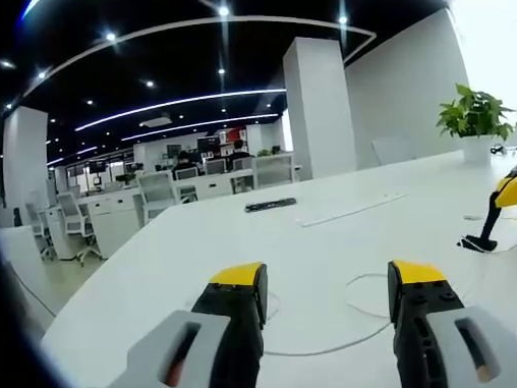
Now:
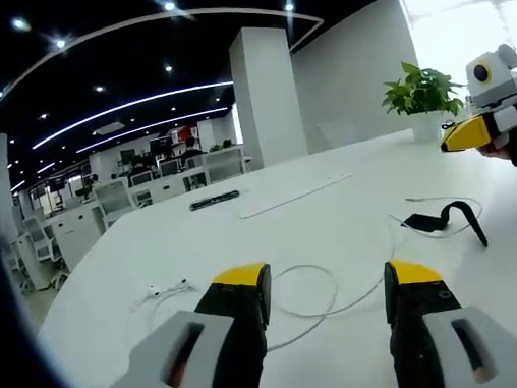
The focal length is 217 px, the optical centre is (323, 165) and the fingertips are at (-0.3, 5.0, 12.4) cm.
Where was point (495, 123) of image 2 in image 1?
out of view
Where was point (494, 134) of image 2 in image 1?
out of view
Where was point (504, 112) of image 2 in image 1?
out of view
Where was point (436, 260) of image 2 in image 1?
[477, 276]
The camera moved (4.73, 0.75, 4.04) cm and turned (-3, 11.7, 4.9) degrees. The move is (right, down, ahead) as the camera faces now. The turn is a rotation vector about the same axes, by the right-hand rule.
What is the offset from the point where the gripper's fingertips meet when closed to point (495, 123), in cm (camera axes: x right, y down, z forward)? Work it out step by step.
Same point in image 1: out of view, so can't triangulate
Depth by eye ≈ 15.5 cm
Right of the camera ≈ 16.3 cm
Down from the camera ≈ -4.0 cm
From the fingertips = (right, down, depth) - fingertips = (16.3, -4.0, 15.5) - (-0.3, 5.0, 12.4) = (16.6, -9.0, 3.1) cm
Between the fingers? no
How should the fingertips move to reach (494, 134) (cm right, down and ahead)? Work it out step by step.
Same point in image 1: out of view, so can't triangulate
Depth by eye ≈ 15.8 cm
Right of the camera ≈ 16.3 cm
Down from the camera ≈ -2.9 cm
From the fingertips = (right, down, depth) - fingertips = (16.3, -2.9, 15.8) - (-0.3, 5.0, 12.4) = (16.6, -7.9, 3.4) cm
Between the fingers? no
